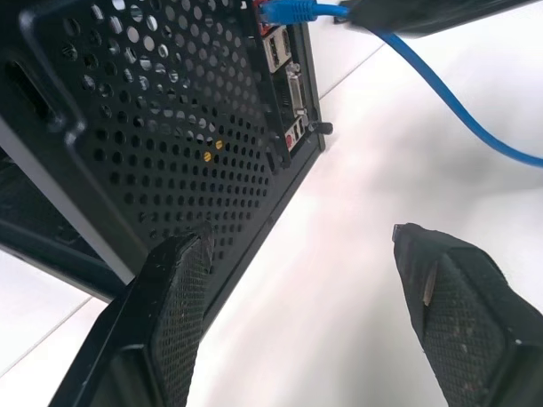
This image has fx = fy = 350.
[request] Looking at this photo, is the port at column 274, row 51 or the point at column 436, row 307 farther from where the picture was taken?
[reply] the port at column 274, row 51
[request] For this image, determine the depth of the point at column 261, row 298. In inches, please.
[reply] 8.1 in
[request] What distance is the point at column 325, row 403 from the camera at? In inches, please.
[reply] 6.2 in
